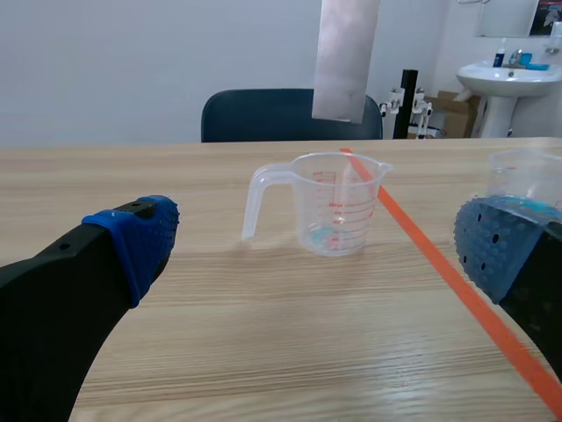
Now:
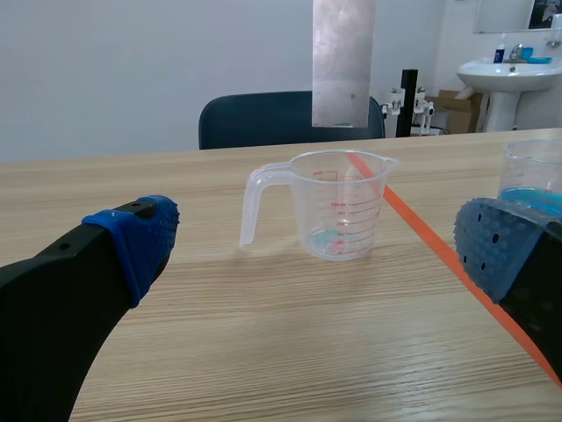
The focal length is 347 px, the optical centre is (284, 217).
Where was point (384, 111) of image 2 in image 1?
[382, 110]
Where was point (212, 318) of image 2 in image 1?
[216, 304]
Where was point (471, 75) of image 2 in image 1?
[471, 78]
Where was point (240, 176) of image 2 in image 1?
[241, 171]
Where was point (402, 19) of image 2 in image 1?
[405, 19]
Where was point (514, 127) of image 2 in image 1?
[509, 131]
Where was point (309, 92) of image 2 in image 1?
[311, 90]
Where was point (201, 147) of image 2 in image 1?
[203, 140]
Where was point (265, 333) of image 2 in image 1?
[264, 319]
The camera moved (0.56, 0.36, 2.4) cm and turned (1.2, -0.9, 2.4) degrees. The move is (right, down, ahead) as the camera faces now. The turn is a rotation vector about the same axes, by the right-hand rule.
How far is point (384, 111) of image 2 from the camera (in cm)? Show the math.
Same point in image 1: (382, 110)
Lens distortion: small
Without the rotation = (382, 110) rotated by (-1.2, 0.9, -2.4) degrees = (383, 113)
Parallax in y = 113 − 111 = 2 px, too small to triangulate
Depth ≈ 191.8 cm
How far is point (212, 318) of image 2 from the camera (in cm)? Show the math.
Same point in image 1: (216, 304)
Lens distortion: small
Without the rotation = (216, 304) rotated by (-1.2, 0.9, -2.4) degrees = (225, 314)
Parallax in x = 225 − 212 = 13 px
Pixels from centre = 225 − 284 = -59 px
Depth = (focal length × move right − pixels from centre × move ahead) / parallax = (347 × 0.56 − (-59) × 2.4) / 13 = (194.32 − (-141.6)) / 13 = 335.92 / 13 = 25.8 cm
